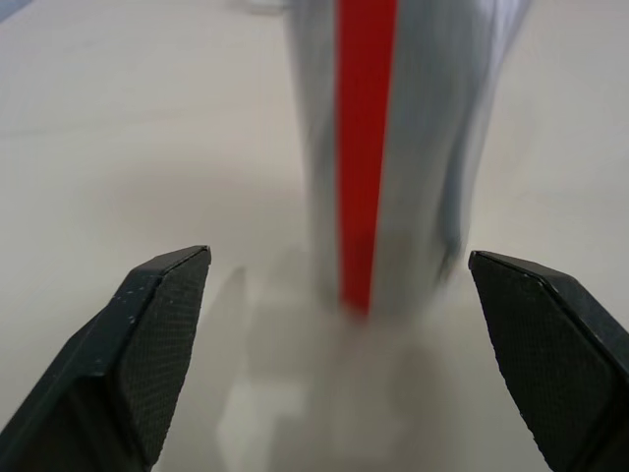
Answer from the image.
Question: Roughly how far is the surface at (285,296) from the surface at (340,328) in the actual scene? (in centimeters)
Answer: 2.3 cm

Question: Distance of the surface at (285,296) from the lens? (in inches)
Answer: 5.4 in

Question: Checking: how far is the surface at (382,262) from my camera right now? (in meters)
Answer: 0.109 m

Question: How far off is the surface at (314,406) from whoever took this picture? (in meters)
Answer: 0.115 m

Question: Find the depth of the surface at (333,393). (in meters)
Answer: 0.116 m

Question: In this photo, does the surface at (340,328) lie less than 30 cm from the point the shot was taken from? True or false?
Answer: True

